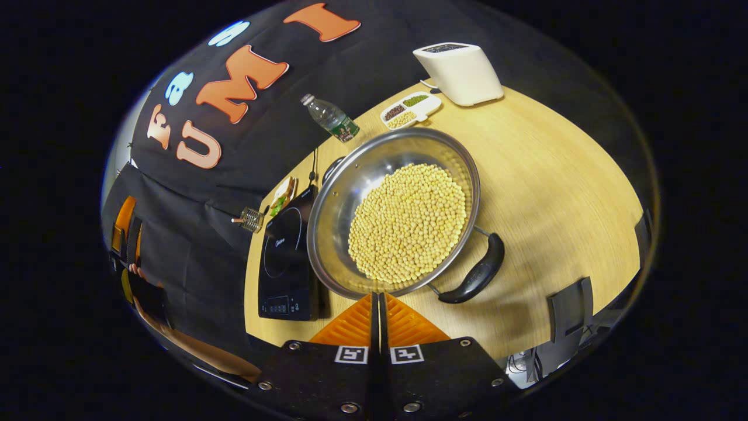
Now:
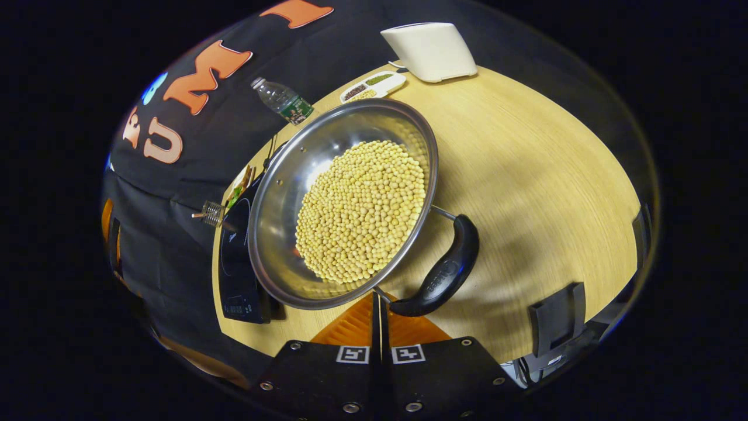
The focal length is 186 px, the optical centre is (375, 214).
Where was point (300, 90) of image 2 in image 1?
[343, 108]
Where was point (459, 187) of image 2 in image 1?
[491, 203]
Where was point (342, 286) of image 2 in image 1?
[391, 286]
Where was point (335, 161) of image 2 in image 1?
[386, 179]
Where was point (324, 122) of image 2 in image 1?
[376, 144]
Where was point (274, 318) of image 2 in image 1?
[319, 316]
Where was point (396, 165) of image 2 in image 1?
[442, 188]
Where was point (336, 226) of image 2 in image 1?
[389, 236]
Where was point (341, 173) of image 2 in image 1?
[392, 190]
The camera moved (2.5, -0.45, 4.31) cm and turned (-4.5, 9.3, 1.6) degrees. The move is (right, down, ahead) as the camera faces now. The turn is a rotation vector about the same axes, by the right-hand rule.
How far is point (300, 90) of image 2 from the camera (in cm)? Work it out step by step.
Same point in image 1: (343, 108)
Lens distortion: too large to triangulate
Depth ≈ 47.1 cm
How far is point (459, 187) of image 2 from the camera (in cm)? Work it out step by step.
Same point in image 1: (491, 203)
Lens distortion: too large to triangulate
Depth ≈ 16.9 cm
